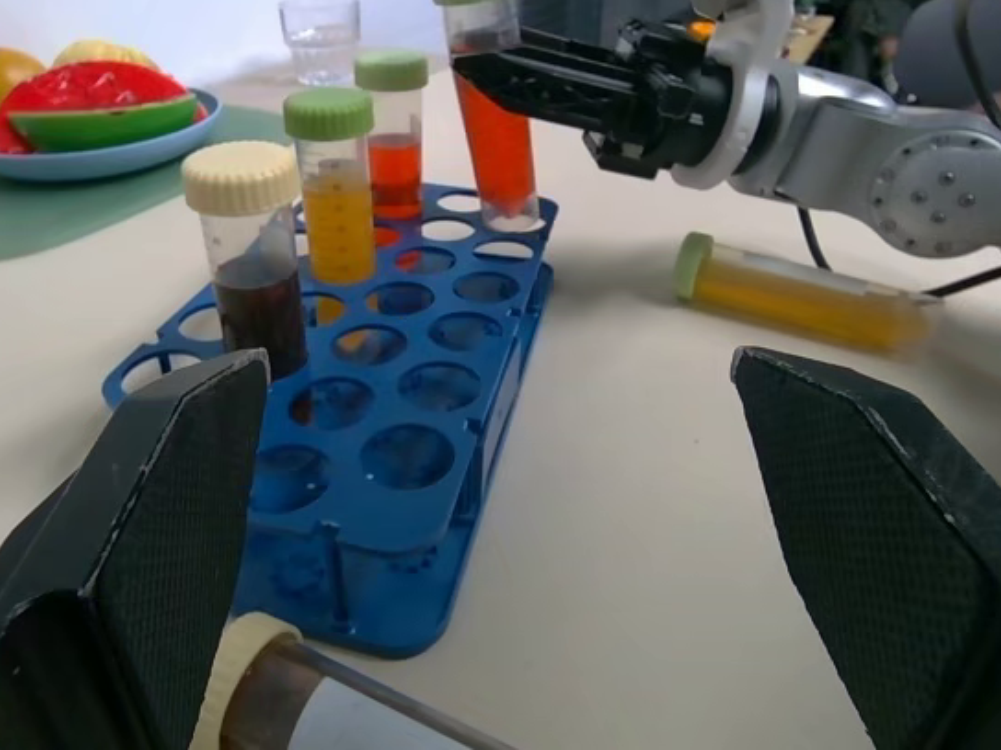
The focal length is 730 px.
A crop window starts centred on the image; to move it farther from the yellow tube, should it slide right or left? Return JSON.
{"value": "left"}

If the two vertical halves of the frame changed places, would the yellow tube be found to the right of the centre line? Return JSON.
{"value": "no"}

